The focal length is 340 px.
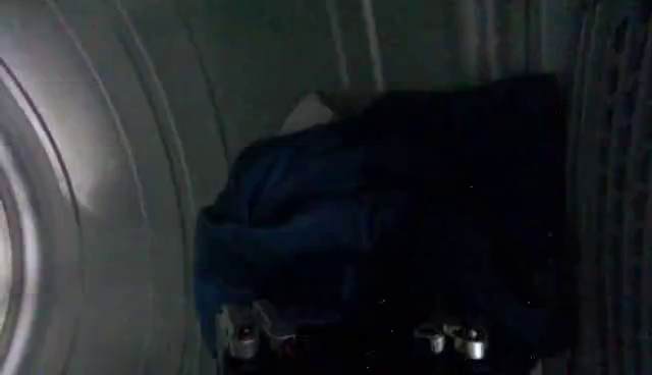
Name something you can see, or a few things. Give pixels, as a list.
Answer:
- clothes [396,215]
- ribbed drum wall [112,153]

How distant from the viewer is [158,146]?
0.234m
